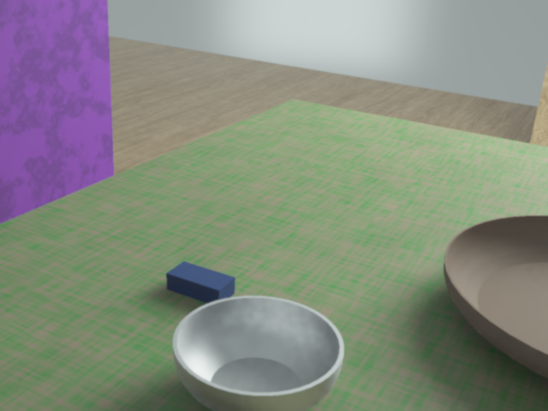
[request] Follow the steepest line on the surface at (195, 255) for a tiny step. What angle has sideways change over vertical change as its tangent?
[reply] 90 deg
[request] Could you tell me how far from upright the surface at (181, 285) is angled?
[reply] 0 deg
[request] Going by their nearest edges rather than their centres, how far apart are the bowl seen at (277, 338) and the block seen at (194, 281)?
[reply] 41mm
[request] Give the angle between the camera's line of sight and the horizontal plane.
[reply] 23 deg
